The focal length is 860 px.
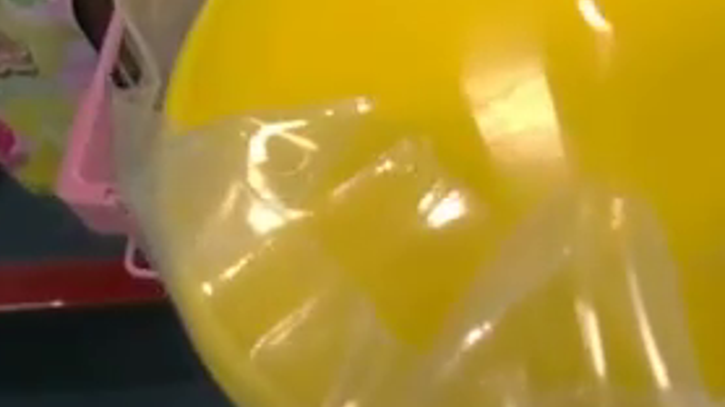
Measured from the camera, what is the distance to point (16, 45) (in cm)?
66.5

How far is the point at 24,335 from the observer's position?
46.67 inches

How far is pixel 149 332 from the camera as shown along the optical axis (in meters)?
1.147

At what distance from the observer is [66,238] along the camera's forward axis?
74.3cm

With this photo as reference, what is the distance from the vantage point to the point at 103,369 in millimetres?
1136

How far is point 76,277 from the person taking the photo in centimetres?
73.4
